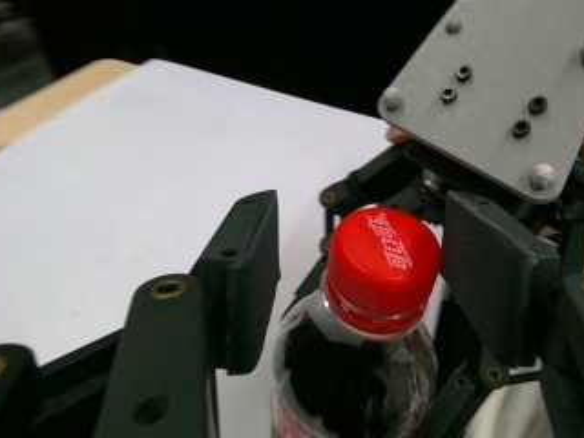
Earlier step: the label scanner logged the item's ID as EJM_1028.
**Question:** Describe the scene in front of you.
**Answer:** A clear plastic bottle with a red cap and dark liquid inside stands between two black gripper fingers. Behind it is a flat white surface, with a grey metal plate held by screws and black mechanical linkages at the upper right. The background beyond is mostly dark.

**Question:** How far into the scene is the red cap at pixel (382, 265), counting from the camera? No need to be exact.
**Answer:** ~0.10 metres

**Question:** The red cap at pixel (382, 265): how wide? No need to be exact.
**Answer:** ~0.03 metres

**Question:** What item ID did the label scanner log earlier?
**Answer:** EJM_1028

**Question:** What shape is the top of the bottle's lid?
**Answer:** The top of the lid is round.

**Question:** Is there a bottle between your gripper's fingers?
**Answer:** Yes, a bottle is between the fingers.

